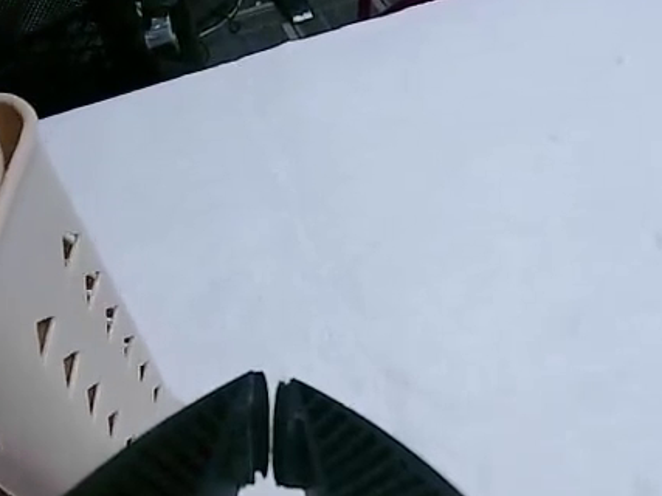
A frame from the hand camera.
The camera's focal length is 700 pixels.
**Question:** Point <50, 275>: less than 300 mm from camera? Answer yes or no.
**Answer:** Yes.

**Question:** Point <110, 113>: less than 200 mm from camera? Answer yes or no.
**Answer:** No.

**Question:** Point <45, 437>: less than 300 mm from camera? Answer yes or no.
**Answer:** Yes.

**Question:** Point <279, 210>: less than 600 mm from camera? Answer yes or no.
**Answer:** Yes.

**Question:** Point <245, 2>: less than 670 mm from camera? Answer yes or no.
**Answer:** No.

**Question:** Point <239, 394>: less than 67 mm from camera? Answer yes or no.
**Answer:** No.

